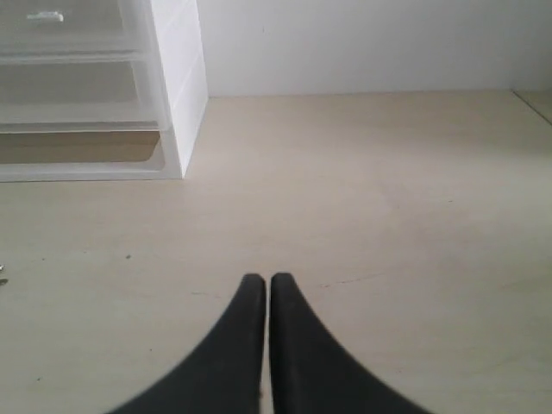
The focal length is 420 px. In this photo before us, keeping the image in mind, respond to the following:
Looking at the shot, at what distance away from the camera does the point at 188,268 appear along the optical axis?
0.351 meters

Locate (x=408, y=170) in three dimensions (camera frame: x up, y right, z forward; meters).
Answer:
(0.021, 0.148, 0.471)

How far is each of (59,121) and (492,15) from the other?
56.8 centimetres

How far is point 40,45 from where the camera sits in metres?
0.389

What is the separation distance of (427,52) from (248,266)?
17.72 inches

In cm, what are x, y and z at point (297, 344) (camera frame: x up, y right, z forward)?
(-2.9, 0.4, 8.0)

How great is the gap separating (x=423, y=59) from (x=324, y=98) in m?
0.152

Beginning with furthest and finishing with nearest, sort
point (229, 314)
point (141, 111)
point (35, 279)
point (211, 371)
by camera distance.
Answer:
1. point (141, 111)
2. point (35, 279)
3. point (229, 314)
4. point (211, 371)

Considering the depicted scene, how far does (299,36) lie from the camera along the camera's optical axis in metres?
0.612

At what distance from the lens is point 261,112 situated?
2.008 ft

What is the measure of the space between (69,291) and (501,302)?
327mm

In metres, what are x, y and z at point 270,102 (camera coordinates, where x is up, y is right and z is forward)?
(0.131, -0.007, 0.641)

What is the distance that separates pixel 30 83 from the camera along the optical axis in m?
0.413

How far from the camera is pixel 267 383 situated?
105 mm

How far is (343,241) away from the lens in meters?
0.374

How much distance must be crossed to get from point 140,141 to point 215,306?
277 millimetres

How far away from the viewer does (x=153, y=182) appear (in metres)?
0.466

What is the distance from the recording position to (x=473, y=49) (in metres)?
0.619

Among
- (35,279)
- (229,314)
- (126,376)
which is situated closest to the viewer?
(229,314)

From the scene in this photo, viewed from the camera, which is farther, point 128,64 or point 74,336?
point 128,64

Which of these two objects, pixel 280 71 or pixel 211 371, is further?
pixel 280 71

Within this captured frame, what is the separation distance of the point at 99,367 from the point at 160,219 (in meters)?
0.156

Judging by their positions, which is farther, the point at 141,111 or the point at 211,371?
the point at 141,111
